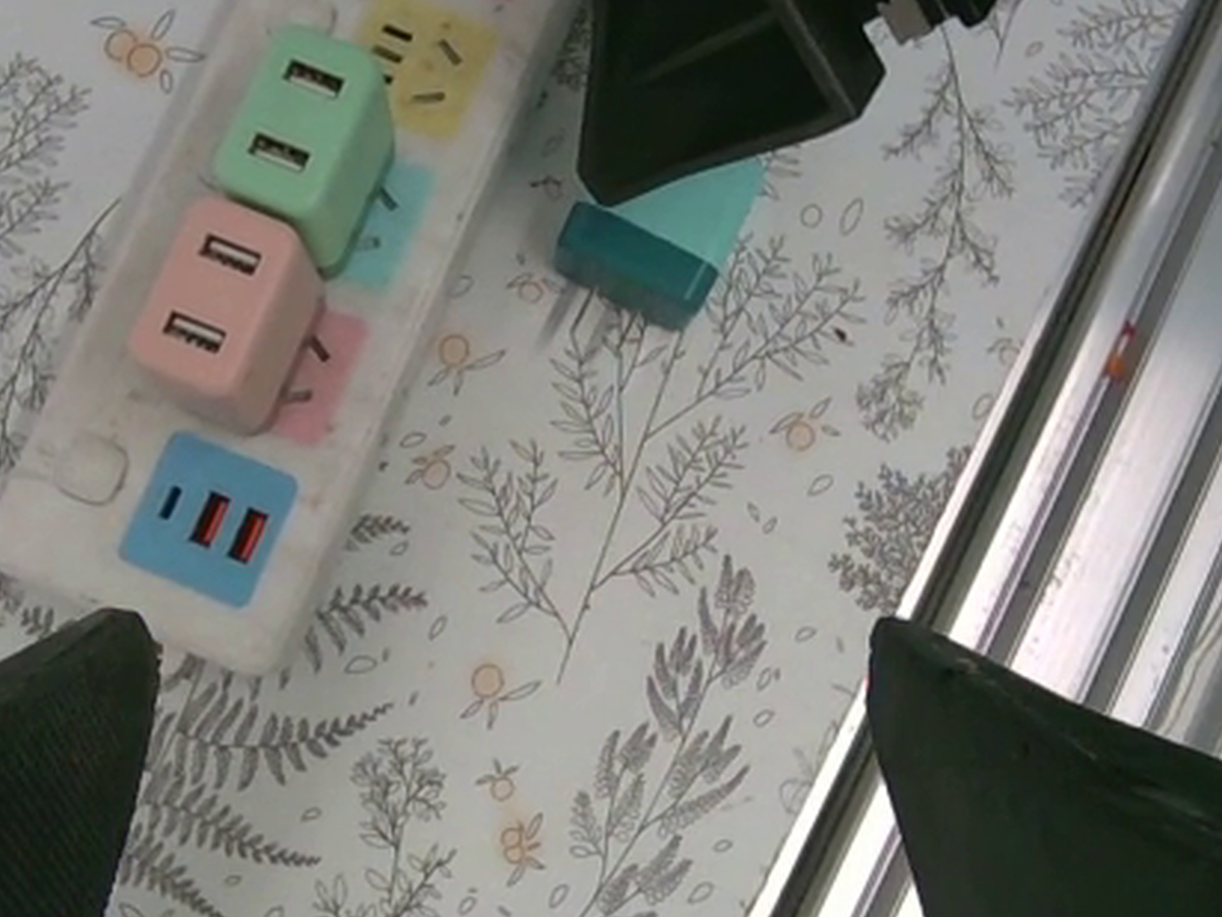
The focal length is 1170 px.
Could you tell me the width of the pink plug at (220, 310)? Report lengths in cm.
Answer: Approx. 3.5 centimeters.
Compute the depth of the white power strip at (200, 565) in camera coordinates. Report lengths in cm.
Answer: Approx. 27.8 centimeters.
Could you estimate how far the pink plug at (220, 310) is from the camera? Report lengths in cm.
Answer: Approx. 23.9 centimeters.
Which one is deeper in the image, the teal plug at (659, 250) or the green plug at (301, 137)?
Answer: The teal plug.
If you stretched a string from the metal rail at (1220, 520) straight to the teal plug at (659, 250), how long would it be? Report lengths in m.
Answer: Approx. 0.174 meters.
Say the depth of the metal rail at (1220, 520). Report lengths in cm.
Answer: Approx. 31.8 centimeters.
